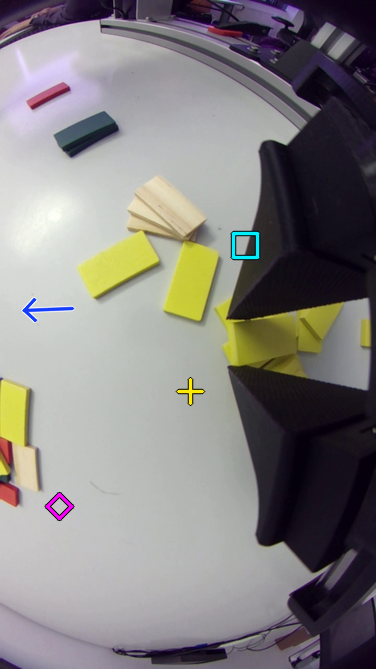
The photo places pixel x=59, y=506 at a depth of 13.5 cm.
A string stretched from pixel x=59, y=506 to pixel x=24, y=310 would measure 14.5 cm.
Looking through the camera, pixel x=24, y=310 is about 12.4 cm away.
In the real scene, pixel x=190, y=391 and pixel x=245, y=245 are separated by 9.3 cm, point to point.
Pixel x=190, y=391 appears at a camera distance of 13.5 cm.
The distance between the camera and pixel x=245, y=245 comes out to 13.1 cm.
